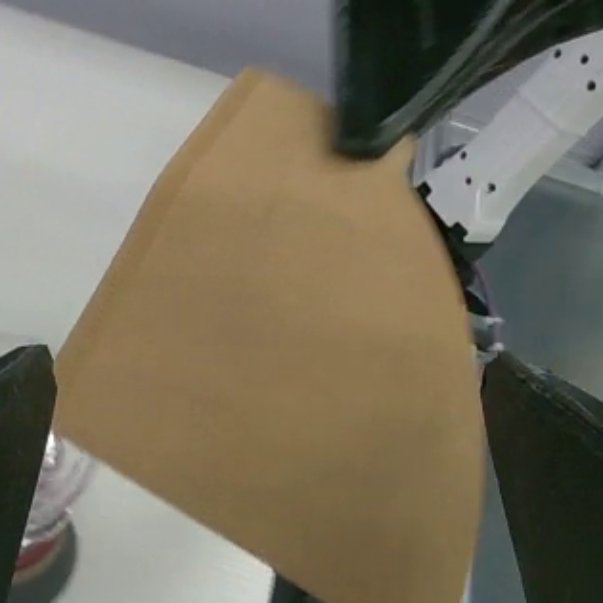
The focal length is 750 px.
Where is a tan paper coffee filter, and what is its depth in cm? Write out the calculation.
Location: (268, 355)
Endpoints: (226, 535), (427, 218)
Apparent span = sqrt((427 - 226)^2 + (535 - 218)^2) = 375 px
Real span ≈ 9.0 cm
Depth = focal length * real span / apparent span = 750 * 9.0 / 375 = 18.0 cm
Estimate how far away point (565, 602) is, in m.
0.108
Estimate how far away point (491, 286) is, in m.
0.779
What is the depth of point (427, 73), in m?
0.188
